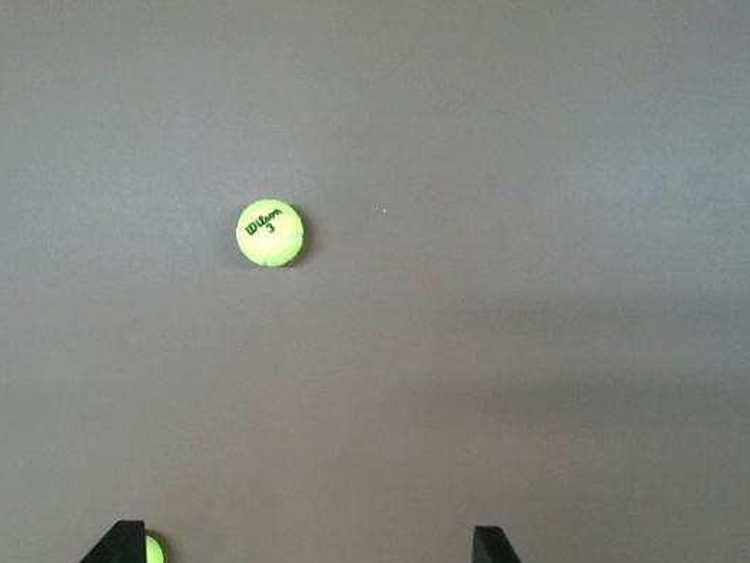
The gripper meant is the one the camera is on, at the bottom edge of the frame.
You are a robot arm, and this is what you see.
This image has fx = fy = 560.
Straight-line distance, gripper fingertips to the tennis ball @ [269, 232]?
Options: 79 cm | 43 cm

43 cm

